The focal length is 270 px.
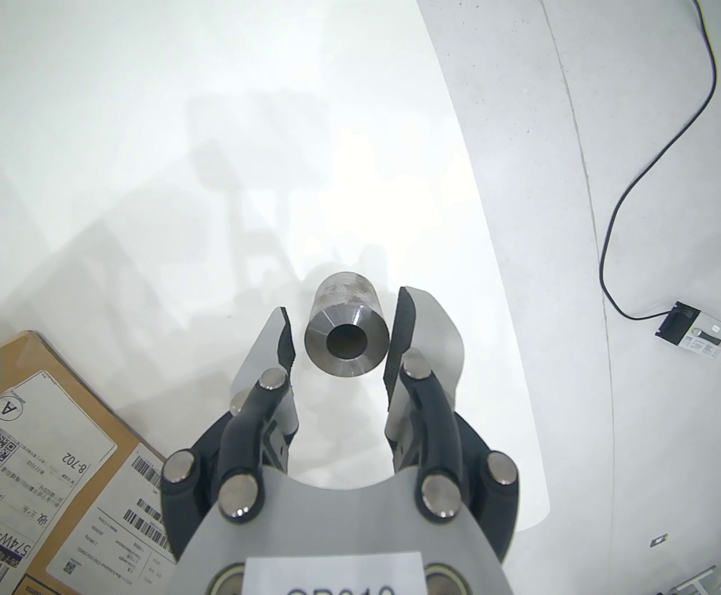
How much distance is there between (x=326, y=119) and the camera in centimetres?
12.7

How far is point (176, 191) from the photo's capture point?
141 mm

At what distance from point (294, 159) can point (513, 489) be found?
0.501 feet

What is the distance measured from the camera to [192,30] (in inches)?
4.37

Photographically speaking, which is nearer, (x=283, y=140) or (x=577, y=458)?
(x=283, y=140)

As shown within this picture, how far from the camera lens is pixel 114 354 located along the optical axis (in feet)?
0.598

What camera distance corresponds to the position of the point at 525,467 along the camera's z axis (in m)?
0.230

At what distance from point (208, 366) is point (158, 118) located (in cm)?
15.0

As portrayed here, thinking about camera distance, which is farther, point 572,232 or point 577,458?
point 577,458

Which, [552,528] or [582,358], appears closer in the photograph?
[582,358]

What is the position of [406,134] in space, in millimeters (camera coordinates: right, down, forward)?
(29, -83, 130)

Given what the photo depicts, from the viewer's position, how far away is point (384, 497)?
6.0 cm

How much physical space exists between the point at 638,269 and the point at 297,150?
1065 mm

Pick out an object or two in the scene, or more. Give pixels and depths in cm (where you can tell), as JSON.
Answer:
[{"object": "black cable", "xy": [639, 319]}, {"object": "short hollow steel cylinder", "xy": [346, 338], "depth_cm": 11.1}]

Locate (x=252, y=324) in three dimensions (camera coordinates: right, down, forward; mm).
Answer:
(-63, 15, 175)

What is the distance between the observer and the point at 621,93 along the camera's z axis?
543mm

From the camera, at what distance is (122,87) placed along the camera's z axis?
0.393 ft

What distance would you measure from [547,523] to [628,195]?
1456 millimetres
